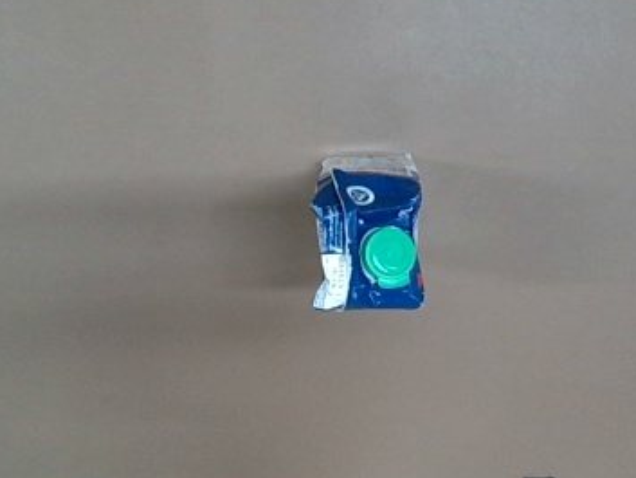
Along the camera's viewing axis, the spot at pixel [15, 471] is 672 millimetres out.
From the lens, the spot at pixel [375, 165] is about 549 millimetres away.
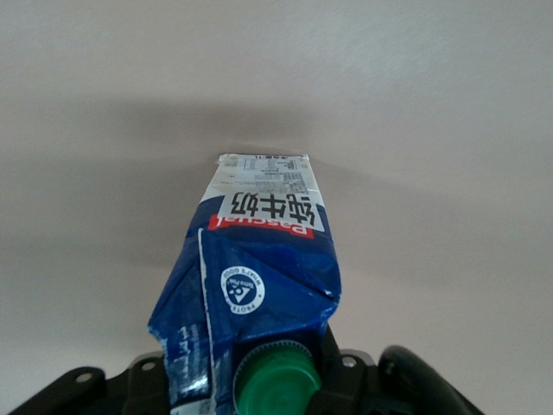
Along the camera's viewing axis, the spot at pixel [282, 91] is 264 millimetres out.
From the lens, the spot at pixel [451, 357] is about 348 millimetres away.
